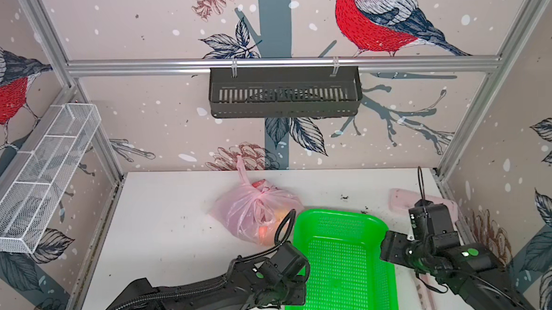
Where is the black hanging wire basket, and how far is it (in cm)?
(234, 92), 97.4 cm
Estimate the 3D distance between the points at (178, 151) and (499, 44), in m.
1.027
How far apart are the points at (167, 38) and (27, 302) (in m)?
0.763
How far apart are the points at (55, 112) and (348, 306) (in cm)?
92.9
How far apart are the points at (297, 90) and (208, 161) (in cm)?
40.7
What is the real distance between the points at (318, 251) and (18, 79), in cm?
89.9
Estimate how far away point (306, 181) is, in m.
1.260
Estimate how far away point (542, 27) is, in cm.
85.6
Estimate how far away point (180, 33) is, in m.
0.928
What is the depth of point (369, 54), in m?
0.968
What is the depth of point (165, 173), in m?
1.281
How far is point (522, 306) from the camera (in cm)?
47.7
